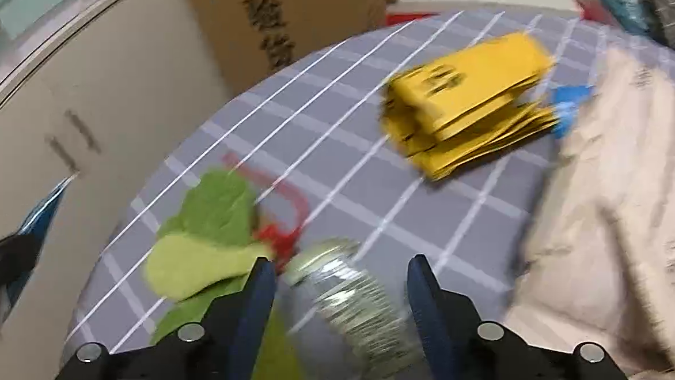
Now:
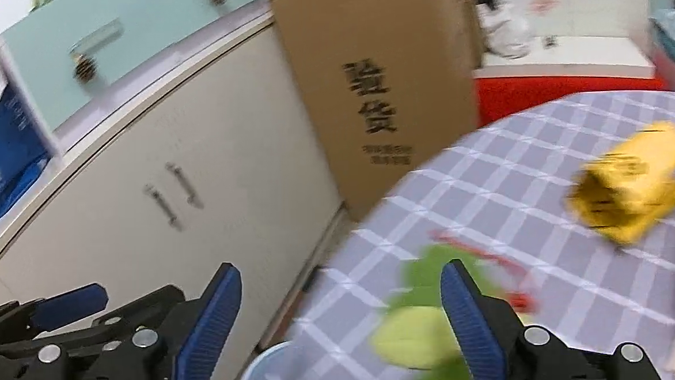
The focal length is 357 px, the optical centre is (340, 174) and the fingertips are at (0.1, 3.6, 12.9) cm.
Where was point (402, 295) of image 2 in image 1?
[170, 222]
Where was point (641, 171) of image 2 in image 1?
[453, 83]
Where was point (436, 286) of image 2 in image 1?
[196, 213]
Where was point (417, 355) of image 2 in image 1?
[171, 286]
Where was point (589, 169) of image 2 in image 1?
[393, 82]
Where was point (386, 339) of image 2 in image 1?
[151, 268]
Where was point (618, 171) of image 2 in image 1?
[426, 85]
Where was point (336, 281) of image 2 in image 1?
[135, 210]
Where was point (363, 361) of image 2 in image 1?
[138, 292]
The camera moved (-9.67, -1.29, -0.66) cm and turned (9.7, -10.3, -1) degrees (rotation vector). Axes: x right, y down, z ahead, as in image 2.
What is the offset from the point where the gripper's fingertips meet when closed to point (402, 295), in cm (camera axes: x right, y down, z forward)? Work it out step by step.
Match in image 1: (170, 222)
Lens distortion: too large to triangulate
Depth ~ 19.2 cm
Right of the camera ~ 3.5 cm
Down from the camera ~ 6.9 cm
From the fingertips = (right, down, depth) - fingertips = (3.5, 6.9, 19.2) - (0.1, 3.6, 12.9) = (3.4, 3.3, 6.3) cm
Between the fingers? no
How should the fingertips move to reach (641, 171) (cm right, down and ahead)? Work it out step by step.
Match in image 1: (453, 83)
Lens distortion: too large to triangulate
Depth ~ 15.6 cm
Right of the camera ~ 18.0 cm
Down from the camera ~ -0.2 cm
From the fingertips = (right, down, depth) - fingertips = (18.0, -0.2, 15.6) - (0.1, 3.6, 12.9) = (17.9, -3.8, 2.7) cm
Between the fingers? no
